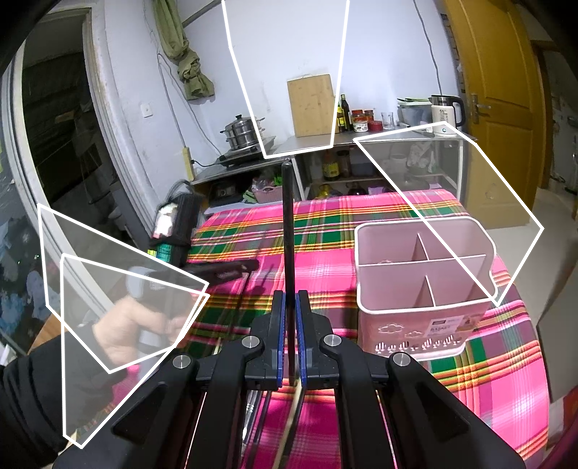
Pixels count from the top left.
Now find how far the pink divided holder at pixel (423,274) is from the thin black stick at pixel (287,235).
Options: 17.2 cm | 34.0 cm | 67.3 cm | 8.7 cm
17.2 cm
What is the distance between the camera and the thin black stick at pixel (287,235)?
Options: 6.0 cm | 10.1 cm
10.1 cm
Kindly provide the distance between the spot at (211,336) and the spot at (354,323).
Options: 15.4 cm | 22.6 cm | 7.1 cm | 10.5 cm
22.6 cm
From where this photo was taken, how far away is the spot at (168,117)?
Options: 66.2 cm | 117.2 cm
117.2 cm
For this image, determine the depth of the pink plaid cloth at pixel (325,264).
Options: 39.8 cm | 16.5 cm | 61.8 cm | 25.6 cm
39.8 cm
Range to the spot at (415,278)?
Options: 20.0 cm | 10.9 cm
20.0 cm
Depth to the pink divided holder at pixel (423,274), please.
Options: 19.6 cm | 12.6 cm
19.6 cm
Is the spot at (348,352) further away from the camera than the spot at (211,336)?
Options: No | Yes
No
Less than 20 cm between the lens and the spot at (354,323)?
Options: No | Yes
No
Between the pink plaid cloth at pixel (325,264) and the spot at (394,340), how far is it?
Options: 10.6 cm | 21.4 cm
21.4 cm
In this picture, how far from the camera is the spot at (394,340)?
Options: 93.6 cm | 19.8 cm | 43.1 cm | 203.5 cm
19.8 cm
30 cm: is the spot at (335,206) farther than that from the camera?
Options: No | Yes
Yes
